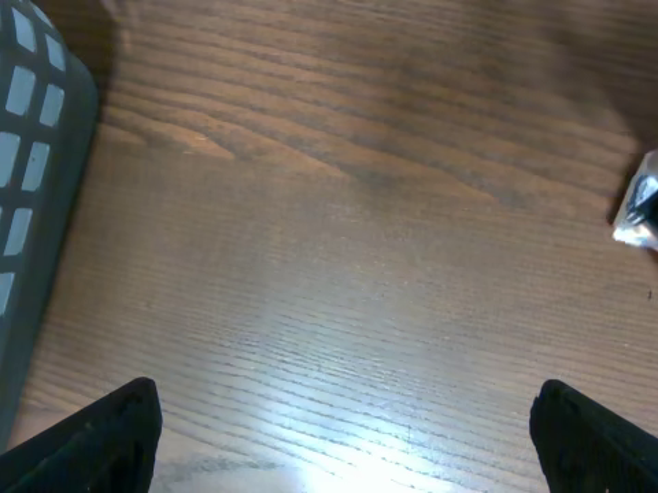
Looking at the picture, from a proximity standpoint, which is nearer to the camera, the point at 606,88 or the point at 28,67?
the point at 28,67

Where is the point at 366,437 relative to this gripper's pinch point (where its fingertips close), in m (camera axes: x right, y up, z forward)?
(0.021, -0.083, 0.176)

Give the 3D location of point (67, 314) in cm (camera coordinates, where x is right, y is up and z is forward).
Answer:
(-17.3, -4.5, 29.8)

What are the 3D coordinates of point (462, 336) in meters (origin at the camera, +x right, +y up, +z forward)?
(0.080, -0.054, 0.263)

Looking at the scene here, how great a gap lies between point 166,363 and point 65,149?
0.471ft

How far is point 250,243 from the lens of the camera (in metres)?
0.281

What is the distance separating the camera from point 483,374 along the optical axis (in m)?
0.261

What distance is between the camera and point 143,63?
29.1cm

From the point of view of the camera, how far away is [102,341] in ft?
0.967

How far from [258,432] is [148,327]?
97 millimetres

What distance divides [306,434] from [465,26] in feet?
0.876

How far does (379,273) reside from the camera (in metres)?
0.270

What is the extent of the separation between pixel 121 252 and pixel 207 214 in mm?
64

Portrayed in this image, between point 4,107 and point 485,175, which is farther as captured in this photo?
point 485,175

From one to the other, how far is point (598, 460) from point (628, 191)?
0.220 m

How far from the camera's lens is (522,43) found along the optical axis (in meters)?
0.258

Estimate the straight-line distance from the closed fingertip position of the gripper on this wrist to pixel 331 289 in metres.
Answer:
0.179

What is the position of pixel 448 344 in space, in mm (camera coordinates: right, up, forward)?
(72, -59, 264)

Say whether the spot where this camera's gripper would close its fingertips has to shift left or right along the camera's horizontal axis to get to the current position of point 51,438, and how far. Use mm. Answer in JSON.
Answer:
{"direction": "left", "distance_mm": 45}

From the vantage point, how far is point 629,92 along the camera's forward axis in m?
0.250

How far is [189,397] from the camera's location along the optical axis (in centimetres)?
28.7

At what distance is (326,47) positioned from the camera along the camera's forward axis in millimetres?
274

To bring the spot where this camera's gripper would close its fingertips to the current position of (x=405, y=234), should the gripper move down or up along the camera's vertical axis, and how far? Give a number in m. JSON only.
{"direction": "up", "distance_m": 0.041}

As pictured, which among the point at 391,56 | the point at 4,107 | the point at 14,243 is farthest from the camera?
the point at 391,56

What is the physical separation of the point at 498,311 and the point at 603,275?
0.064 m

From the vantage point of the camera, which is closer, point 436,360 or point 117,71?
point 436,360

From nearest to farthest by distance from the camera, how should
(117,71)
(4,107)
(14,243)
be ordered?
(4,107) → (14,243) → (117,71)
